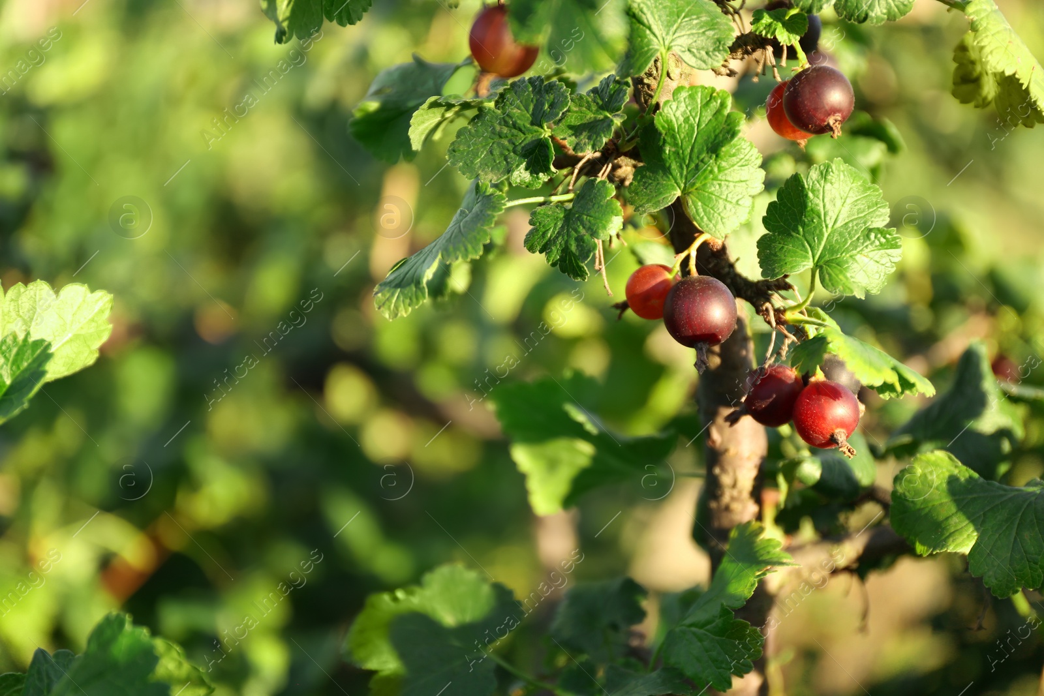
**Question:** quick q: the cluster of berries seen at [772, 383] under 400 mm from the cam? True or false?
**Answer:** True

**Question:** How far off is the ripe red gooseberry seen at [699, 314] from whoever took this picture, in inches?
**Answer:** It's 7.8 in away.

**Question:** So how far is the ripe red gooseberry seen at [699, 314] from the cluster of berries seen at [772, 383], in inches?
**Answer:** roughly 1.0 in

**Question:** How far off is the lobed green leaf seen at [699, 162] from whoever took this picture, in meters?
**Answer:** 0.199 m.

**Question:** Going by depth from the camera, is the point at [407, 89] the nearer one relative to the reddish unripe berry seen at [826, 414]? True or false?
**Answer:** False

